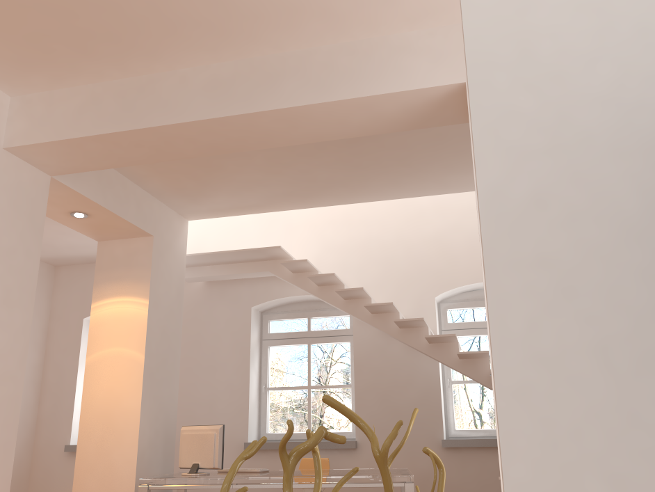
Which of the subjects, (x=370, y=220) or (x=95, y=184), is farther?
(x=370, y=220)

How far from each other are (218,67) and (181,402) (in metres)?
4.89

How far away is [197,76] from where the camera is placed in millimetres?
4051

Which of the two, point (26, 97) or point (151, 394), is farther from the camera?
point (151, 394)

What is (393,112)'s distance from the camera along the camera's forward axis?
3874mm

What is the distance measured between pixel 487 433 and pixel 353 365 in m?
1.74

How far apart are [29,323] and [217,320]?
353 centimetres

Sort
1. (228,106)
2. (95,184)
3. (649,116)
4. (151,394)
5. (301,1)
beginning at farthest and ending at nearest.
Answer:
(151,394) > (95,184) > (228,106) > (301,1) > (649,116)

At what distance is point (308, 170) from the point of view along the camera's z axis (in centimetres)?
568

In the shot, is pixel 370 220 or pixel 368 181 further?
pixel 370 220

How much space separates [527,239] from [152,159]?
161 inches

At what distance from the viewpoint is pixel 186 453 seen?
558 centimetres

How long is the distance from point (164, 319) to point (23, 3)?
3468mm

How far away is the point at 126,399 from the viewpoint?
575 cm

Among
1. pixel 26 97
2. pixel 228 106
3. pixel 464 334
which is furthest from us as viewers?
pixel 464 334

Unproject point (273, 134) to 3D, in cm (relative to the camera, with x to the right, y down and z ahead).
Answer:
(-36, -75, 414)

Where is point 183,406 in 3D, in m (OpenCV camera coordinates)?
(-1.78, 1.97, 7.63)

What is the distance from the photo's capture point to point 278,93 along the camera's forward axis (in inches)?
152

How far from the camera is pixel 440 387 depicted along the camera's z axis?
22.7ft

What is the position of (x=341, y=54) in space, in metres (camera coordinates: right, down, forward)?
(0.08, -1.18, 3.82)

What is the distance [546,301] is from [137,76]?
396 centimetres

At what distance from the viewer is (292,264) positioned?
21.9ft

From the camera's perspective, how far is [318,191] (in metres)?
6.16
